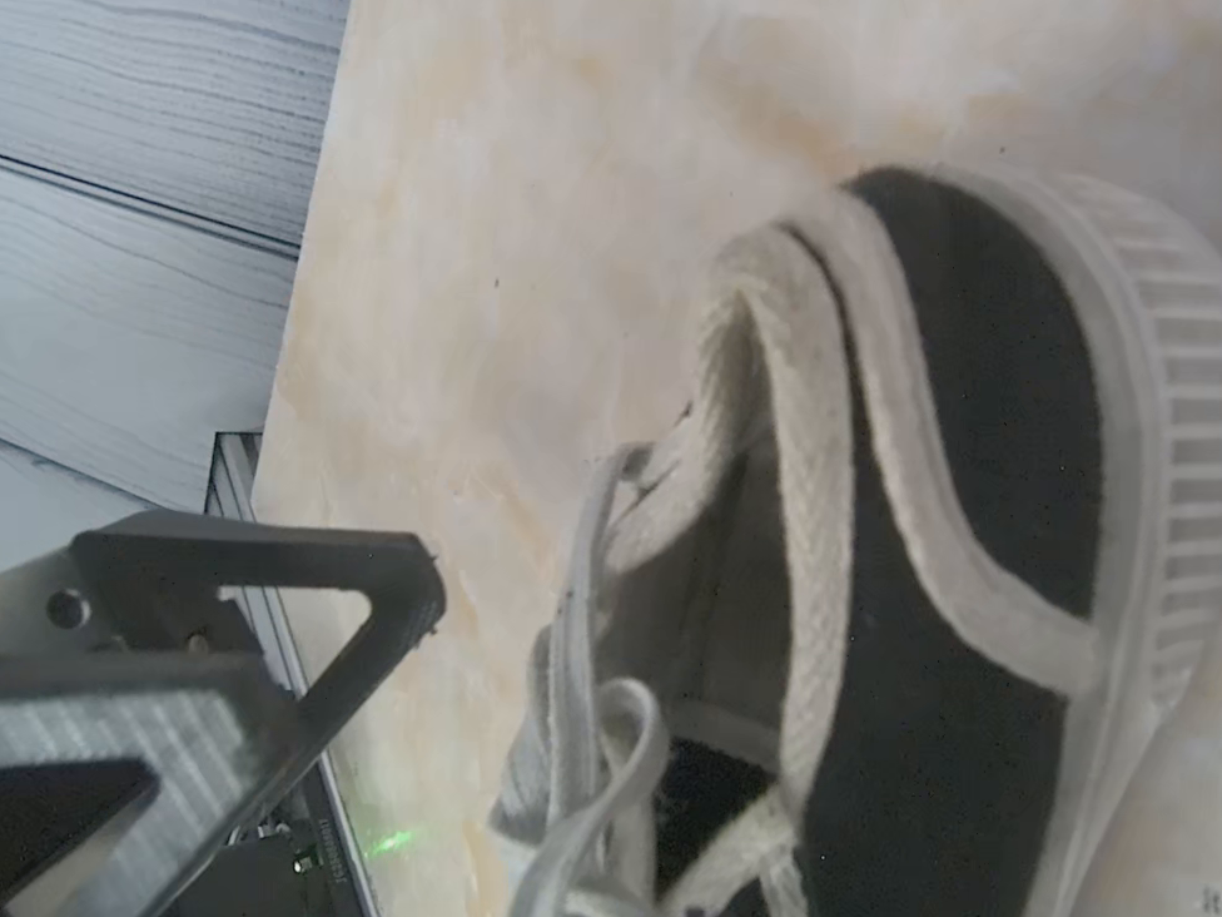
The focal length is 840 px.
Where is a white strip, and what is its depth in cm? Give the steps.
Position in the image: (994, 610)
Opposite edges: (801, 213), (1051, 689)
Apparent span = √((1051 − 801)² + (689 − 213)²) = 538 px
Real span ≈ 6.2 cm
Depth = focal length × real span ÷ apparent span = 840 × 6.2 ÷ 538 = 9.7 cm
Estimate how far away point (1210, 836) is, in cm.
12.5
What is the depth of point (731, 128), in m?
0.203
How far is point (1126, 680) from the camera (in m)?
0.112
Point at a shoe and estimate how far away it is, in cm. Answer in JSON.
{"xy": [869, 652], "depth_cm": 9.9}
